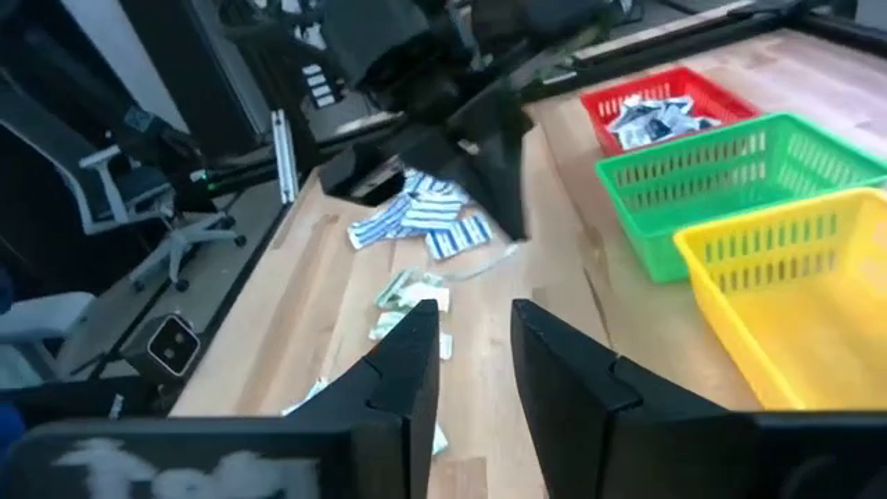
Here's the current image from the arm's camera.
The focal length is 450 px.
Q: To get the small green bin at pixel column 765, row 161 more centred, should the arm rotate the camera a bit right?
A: Yes
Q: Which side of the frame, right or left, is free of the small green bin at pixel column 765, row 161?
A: Left
